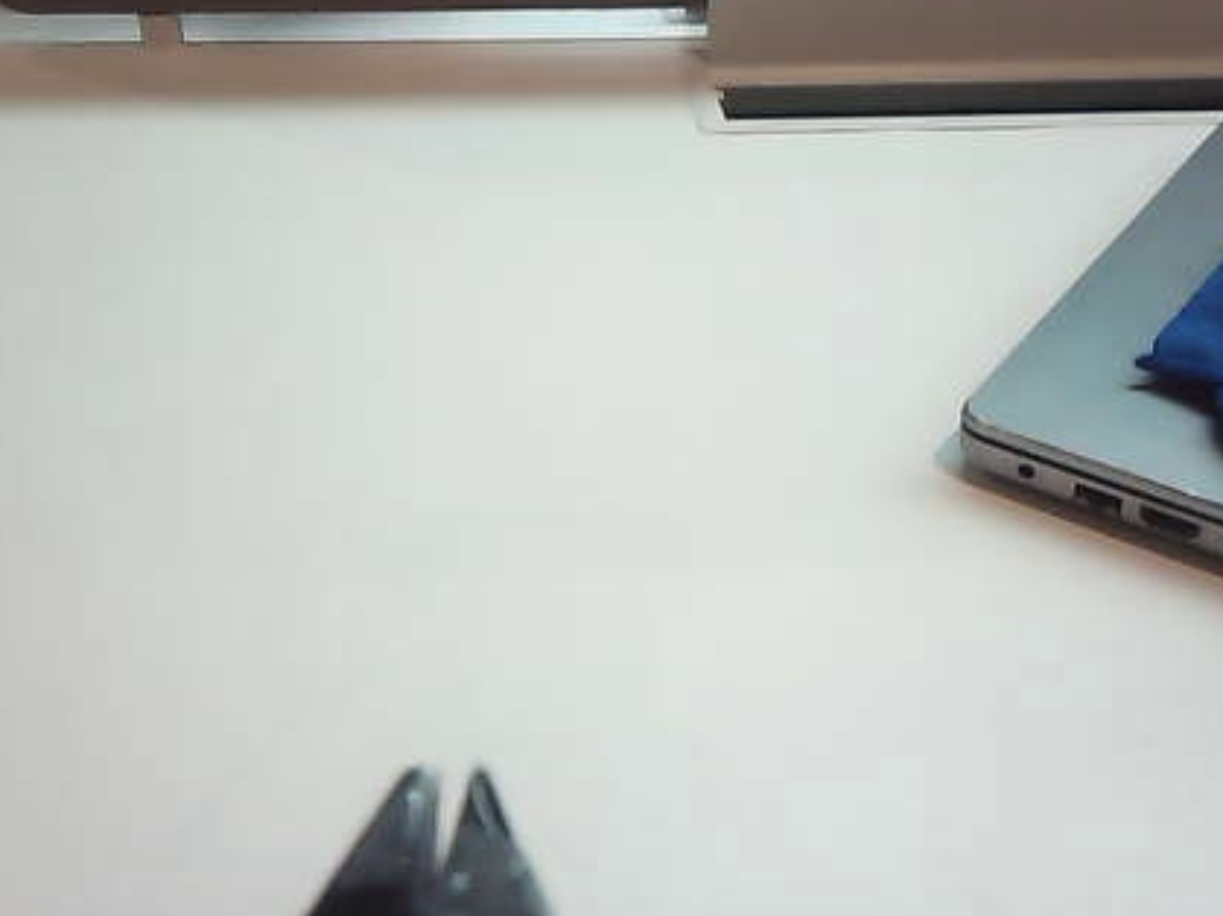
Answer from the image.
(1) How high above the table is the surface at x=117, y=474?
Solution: It's 0 mm up.
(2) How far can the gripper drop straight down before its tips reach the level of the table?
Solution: The tips are 160 mm up.
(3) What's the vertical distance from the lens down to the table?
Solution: It's 237 mm up.
